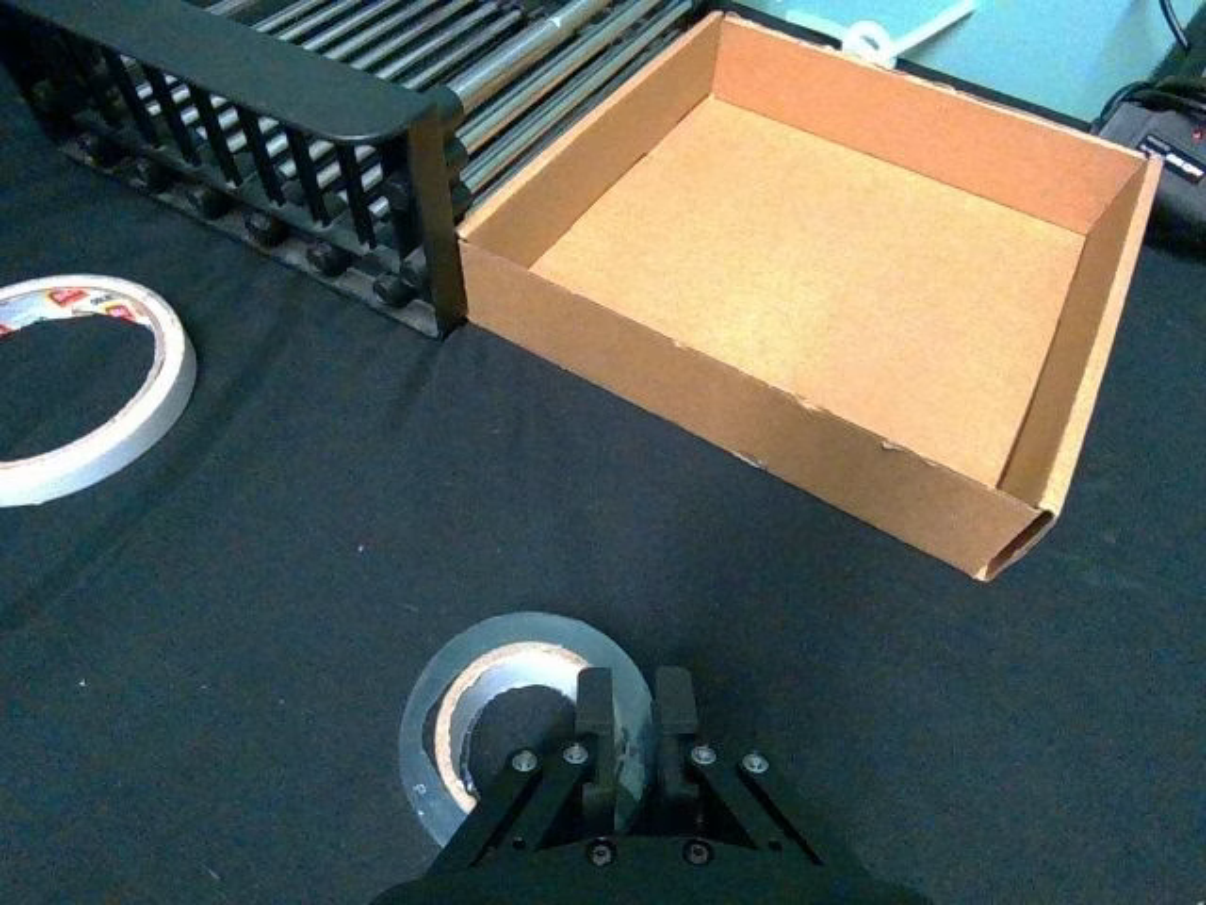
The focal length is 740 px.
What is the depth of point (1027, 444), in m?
0.238
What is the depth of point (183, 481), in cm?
22.8
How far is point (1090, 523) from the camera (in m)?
0.237
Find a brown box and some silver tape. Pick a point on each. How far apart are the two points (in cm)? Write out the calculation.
Brown box: pixel (735, 404), depth ≈ 22.7 cm
Silver tape: pixel (462, 668), depth ≈ 18.1 cm
Gap across the image ≈ 10.1 cm
Depth gap = 22.7 - 18.1 = 4.6 cm
Distance = √(gap across the image² + depth gap²) = √(10.1² + 4.6²) = 11.1 cm
